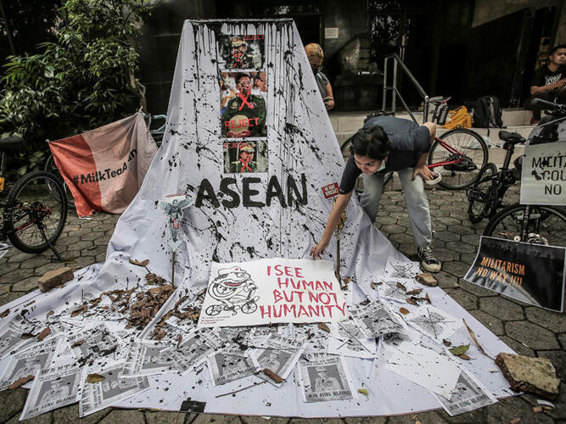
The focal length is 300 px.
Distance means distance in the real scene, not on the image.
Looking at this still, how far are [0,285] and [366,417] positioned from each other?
324 centimetres

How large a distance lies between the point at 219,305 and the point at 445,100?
19.8 ft

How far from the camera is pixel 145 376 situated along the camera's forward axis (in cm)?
170

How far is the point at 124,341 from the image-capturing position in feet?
6.38

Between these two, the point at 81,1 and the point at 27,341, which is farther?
the point at 81,1

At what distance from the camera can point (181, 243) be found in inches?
102

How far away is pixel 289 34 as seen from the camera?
2.51m

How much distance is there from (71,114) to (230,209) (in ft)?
14.4

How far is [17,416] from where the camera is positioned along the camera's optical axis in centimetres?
149

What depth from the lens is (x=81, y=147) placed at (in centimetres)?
393

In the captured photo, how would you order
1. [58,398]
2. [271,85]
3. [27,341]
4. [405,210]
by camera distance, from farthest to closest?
1. [405,210]
2. [271,85]
3. [27,341]
4. [58,398]

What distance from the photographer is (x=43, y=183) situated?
3.39 meters

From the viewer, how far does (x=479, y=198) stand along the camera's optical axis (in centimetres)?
367

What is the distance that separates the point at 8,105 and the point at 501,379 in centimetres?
714

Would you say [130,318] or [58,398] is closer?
[58,398]

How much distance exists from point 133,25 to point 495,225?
6.50 meters

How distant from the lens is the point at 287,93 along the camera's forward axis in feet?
8.46

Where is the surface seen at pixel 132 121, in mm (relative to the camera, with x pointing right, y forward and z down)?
(-2086, 4111, -1253)

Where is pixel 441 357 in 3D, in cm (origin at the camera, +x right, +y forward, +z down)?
(94, 185, 87)

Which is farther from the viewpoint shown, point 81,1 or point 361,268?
point 81,1

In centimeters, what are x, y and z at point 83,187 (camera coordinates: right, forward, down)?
(-275, 406, -33)

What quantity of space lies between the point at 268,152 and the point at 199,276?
122 cm

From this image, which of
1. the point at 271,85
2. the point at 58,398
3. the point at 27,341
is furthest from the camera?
the point at 271,85
